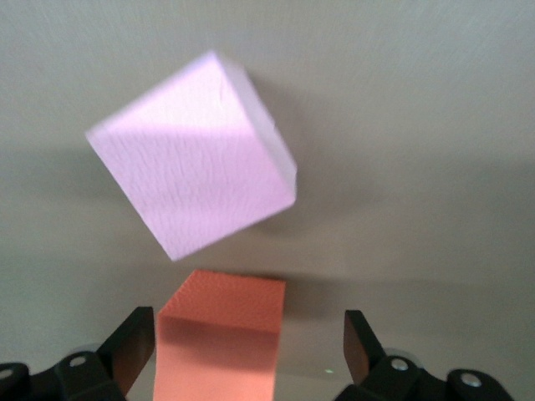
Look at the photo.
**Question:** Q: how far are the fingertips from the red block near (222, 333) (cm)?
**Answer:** 2.1 cm

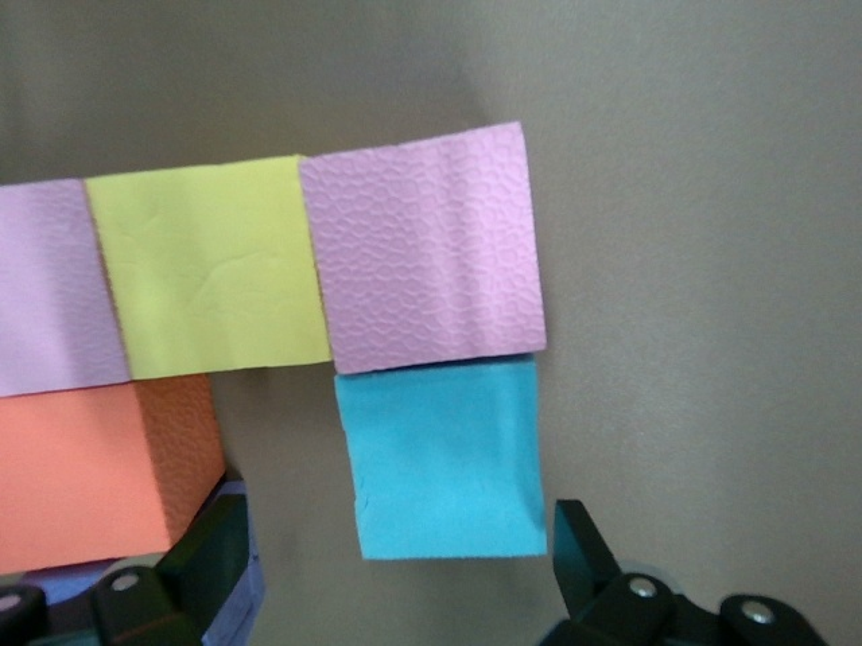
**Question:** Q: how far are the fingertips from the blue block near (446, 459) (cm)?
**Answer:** 3.2 cm

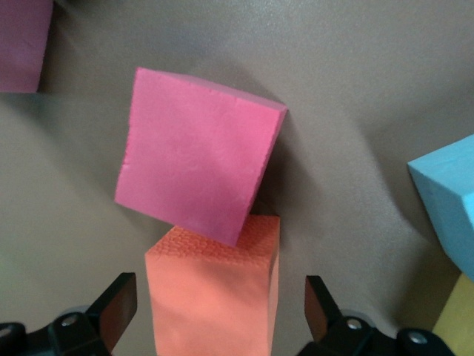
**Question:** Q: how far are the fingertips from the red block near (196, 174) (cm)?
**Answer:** 8.1 cm

